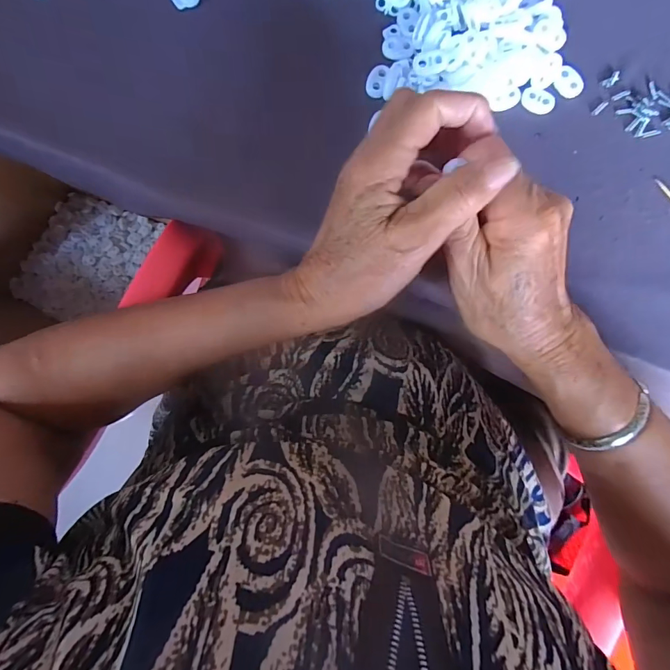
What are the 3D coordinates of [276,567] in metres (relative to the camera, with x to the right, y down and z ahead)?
(-0.023, 0.089, 0.166)

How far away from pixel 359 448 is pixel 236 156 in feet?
0.93

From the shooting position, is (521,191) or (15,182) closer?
(521,191)

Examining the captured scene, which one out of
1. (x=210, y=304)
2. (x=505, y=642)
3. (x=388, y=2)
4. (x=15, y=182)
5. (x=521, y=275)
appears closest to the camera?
(x=505, y=642)

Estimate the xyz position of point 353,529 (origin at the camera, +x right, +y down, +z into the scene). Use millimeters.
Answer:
(8, 87, 196)

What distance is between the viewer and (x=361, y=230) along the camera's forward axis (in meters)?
0.20

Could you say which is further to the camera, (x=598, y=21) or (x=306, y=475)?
(x=598, y=21)

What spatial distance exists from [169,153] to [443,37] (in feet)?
0.73

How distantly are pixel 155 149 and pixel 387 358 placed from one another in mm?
246

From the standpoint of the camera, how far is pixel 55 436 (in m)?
0.24

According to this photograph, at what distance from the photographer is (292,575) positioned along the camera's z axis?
0.17m

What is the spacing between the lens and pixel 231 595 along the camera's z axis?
0.511 feet

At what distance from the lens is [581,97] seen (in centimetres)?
28.7

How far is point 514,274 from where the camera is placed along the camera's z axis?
20.9 centimetres

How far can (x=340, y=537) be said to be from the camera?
0.621 ft

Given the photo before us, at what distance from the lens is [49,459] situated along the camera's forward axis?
23.8cm

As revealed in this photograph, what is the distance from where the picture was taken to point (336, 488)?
210mm

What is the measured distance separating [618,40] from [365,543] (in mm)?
369

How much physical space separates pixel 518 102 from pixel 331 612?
1.048 feet

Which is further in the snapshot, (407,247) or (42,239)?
(42,239)

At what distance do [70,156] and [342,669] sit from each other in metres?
0.34

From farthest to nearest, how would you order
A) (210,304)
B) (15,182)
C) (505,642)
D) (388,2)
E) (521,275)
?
(15,182), (388,2), (210,304), (521,275), (505,642)

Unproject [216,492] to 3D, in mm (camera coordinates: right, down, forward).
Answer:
(-54, 70, 189)
